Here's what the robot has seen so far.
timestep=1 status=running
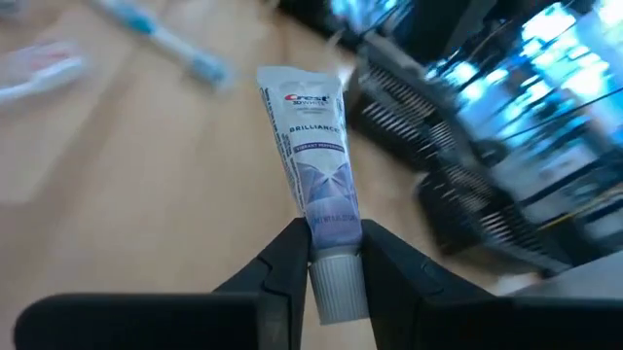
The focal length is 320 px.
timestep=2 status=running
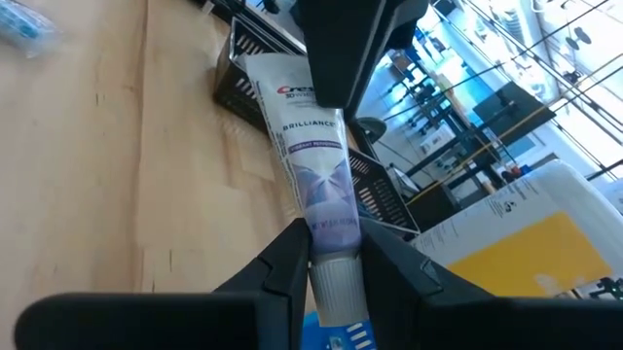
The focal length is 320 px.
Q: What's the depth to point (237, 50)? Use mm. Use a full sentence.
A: Point (237, 50) appears at a camera distance of 381 millimeters.
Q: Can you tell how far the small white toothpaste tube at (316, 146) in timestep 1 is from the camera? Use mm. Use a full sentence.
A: The image puts the small white toothpaste tube at (316, 146) in timestep 1 at a depth of 107 millimeters.
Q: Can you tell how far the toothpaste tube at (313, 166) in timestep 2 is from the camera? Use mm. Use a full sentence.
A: By my estimate, the toothpaste tube at (313, 166) in timestep 2 is 99 millimeters from the camera.
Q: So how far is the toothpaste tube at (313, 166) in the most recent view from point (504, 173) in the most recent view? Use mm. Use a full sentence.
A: Taking depth into account, the toothpaste tube at (313, 166) in the most recent view and point (504, 173) in the most recent view are 3617 millimeters apart.
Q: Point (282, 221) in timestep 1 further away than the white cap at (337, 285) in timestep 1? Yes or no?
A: yes
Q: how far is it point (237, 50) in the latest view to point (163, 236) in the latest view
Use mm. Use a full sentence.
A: The actual distance between point (237, 50) in the latest view and point (163, 236) in the latest view is close to 267 millimeters.
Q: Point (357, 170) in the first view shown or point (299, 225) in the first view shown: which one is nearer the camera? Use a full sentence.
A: Between point (299, 225) in the first view shown and point (357, 170) in the first view shown, the nearer to the camera turns out to be point (299, 225) in the first view shown.
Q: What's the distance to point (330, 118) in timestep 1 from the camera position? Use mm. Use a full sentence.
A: Relative to the camera, point (330, 118) in timestep 1 sits at a depth of 115 millimeters.
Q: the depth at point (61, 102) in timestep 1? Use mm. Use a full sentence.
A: The image puts point (61, 102) in timestep 1 at a depth of 177 millimeters.
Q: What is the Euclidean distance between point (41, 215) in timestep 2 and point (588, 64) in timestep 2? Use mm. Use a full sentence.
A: The direct distance between point (41, 215) in timestep 2 and point (588, 64) in timestep 2 works out to 4825 millimeters.
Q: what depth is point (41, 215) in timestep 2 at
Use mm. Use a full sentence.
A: In camera coordinates, point (41, 215) in timestep 2 has a depth of 155 millimeters.
